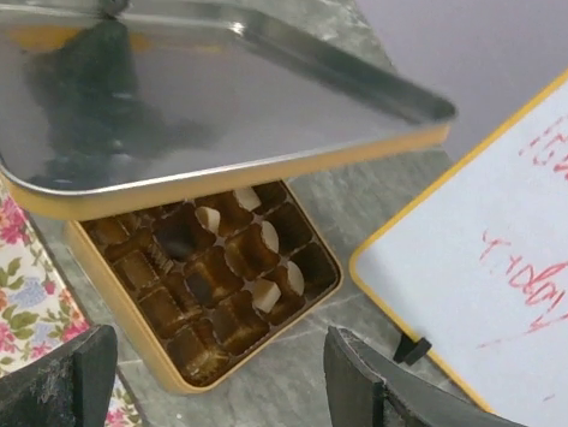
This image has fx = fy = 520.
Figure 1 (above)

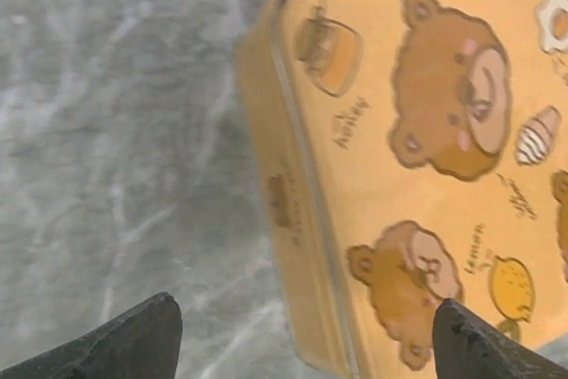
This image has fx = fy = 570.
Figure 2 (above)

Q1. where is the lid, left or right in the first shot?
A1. left

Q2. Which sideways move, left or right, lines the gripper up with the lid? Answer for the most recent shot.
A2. right

